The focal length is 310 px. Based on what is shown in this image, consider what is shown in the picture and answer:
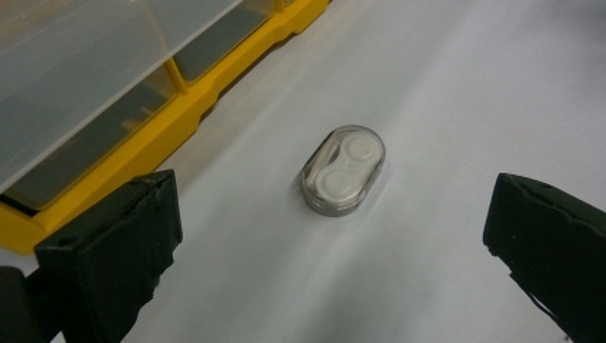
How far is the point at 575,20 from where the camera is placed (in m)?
0.290

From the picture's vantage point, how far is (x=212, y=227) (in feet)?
0.639

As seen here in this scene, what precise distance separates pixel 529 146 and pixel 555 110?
0.045 metres

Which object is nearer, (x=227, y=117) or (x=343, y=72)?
(x=227, y=117)

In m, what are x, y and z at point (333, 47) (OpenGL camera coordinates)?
(0.028, 0.115, -0.288)

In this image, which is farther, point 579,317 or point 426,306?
point 426,306

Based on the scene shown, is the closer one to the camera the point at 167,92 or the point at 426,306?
the point at 426,306

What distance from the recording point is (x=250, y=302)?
16.9cm

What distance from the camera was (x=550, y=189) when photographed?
0.247ft

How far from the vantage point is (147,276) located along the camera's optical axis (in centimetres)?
7.2

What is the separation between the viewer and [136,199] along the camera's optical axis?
0.072 meters

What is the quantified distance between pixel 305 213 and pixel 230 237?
48mm

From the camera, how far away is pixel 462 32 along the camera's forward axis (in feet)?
0.953

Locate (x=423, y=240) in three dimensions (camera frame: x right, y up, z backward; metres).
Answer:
(0.071, -0.041, -0.183)

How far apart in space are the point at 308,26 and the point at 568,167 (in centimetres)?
24.5

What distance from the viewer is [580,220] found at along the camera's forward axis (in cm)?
6.3
